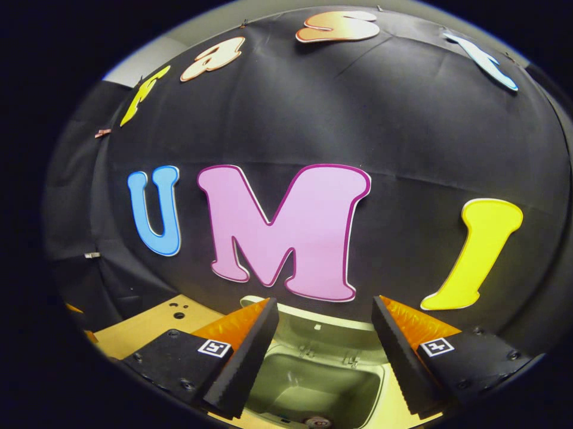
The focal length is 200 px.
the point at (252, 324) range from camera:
0.10 metres.
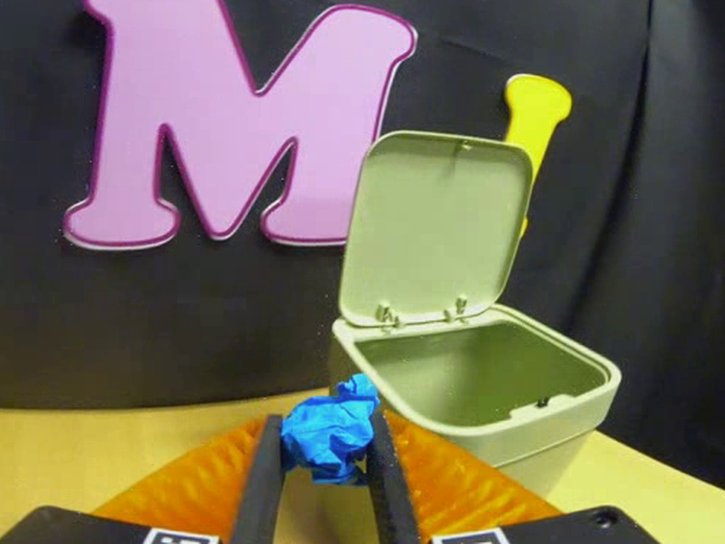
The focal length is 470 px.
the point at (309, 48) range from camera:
0.42 metres.
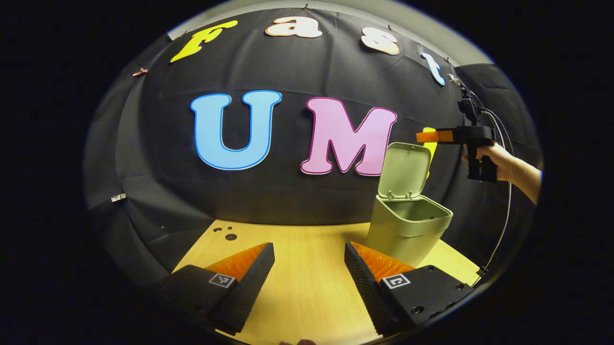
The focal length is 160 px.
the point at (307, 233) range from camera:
0.64 metres.
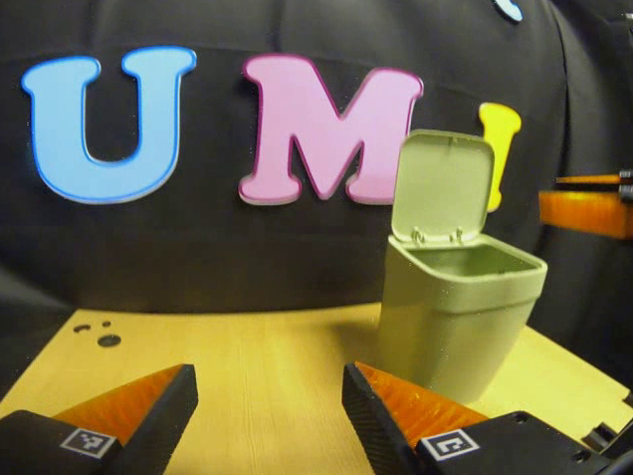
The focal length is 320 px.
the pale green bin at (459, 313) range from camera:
0.35 metres.
